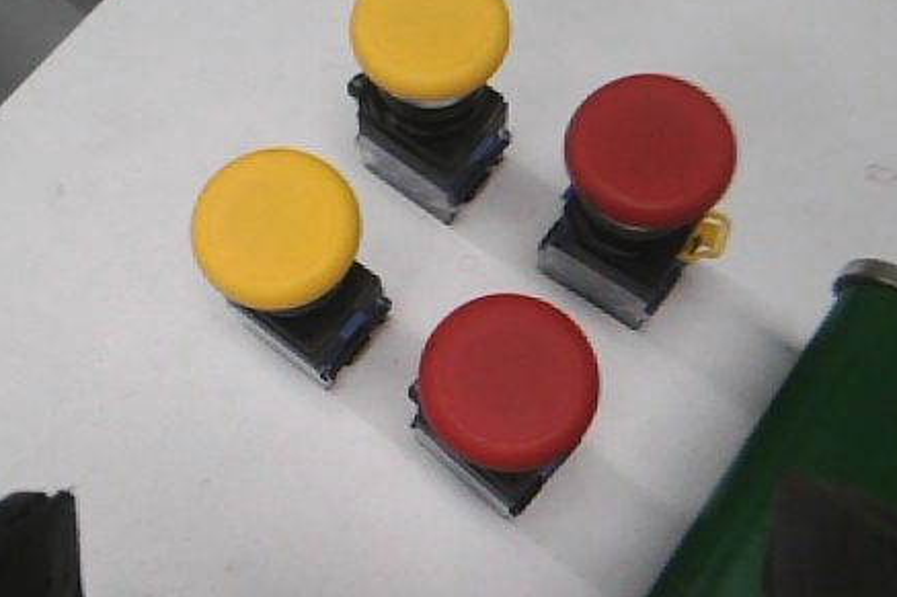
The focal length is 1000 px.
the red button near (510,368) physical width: 4 cm
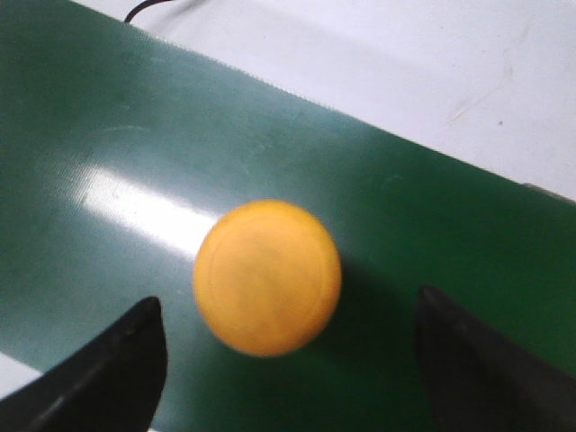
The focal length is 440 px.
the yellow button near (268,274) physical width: 4 cm
